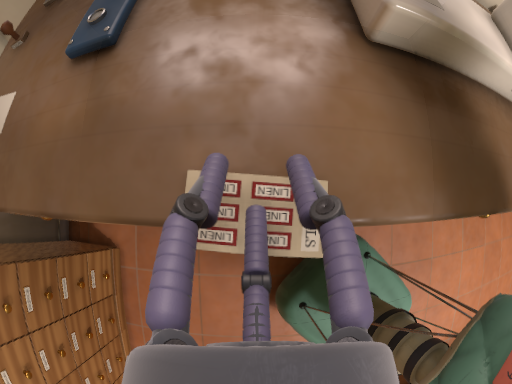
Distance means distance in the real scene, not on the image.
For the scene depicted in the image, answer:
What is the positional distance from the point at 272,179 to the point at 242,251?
0.058 m

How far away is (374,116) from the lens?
18.2 centimetres

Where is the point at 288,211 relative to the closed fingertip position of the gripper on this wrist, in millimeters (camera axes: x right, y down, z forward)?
(23, 14, 35)

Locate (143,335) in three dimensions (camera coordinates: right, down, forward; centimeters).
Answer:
(-55.0, 70.1, 85.5)

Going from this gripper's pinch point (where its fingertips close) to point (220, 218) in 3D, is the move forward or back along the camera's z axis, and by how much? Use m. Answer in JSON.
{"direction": "forward", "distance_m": 0.034}

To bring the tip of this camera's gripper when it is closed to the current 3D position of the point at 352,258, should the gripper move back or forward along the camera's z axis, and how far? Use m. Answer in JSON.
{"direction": "back", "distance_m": 0.063}

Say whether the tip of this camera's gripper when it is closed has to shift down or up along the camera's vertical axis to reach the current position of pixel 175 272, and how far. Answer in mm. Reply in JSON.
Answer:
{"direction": "down", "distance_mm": 24}

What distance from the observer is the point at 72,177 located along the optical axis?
0.169 metres

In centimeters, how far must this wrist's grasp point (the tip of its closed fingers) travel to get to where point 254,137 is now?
6.4

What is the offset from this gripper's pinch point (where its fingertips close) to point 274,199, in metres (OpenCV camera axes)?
(0.013, 0.005, 0.037)

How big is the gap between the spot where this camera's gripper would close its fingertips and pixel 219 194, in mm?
33

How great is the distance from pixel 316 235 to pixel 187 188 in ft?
0.343

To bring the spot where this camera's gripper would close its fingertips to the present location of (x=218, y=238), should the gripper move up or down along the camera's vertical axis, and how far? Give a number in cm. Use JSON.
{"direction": "down", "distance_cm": 3.3}

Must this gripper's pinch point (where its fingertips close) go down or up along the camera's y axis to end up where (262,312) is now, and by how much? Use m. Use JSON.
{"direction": "down", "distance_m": 0.059}

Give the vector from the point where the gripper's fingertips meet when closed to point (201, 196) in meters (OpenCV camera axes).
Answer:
(-0.024, 0.001, -0.036)

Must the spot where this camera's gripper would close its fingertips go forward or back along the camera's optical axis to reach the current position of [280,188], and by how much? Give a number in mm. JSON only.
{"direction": "forward", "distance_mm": 38}

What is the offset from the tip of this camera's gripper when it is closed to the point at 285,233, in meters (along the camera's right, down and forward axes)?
(0.021, 0.030, 0.034)

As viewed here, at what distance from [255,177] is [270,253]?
58 millimetres

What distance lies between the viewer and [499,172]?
0.180 m

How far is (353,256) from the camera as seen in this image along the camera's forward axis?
0.067 meters
